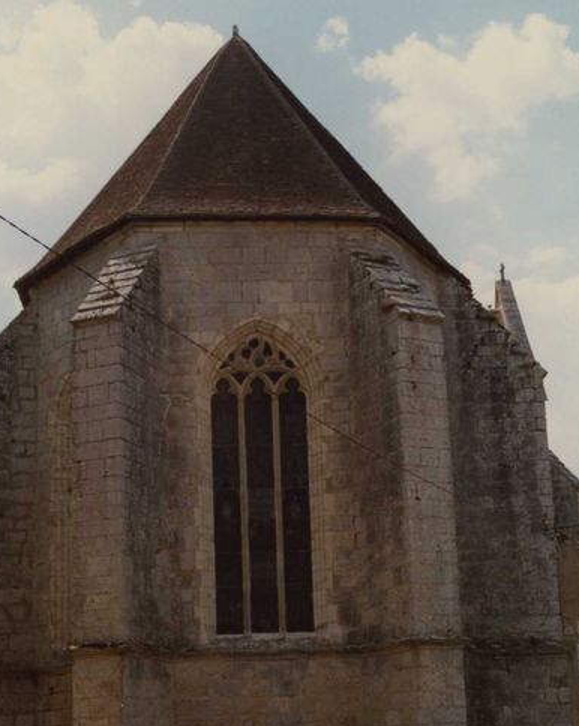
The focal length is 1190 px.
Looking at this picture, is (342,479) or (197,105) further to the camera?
(197,105)

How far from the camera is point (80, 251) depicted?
17.4m

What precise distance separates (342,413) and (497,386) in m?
2.99

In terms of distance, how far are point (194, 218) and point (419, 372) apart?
3.79 meters

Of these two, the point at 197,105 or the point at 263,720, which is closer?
the point at 263,720

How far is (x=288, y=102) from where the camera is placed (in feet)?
65.4

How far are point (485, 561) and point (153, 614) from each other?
16.9 ft

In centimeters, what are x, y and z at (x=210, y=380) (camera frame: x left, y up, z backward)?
(106, -23, -1599)

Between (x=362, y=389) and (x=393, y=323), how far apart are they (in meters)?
1.08

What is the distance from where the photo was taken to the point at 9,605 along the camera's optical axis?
16871mm

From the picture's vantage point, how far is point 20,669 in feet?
54.2

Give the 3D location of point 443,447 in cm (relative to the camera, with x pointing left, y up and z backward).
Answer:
(-195, -107, -1506)

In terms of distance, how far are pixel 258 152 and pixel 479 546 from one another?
21.7 ft

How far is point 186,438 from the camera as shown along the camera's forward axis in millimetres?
15594

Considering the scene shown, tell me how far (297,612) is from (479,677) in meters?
2.85

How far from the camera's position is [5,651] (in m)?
16.6

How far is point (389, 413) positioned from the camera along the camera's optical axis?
15213mm

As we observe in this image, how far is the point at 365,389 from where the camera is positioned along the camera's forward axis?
15783mm

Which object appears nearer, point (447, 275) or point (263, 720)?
point (263, 720)

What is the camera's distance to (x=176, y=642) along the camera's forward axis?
14.8 meters

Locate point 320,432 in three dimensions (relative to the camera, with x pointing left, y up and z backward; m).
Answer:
(-0.41, -0.94, -15.96)
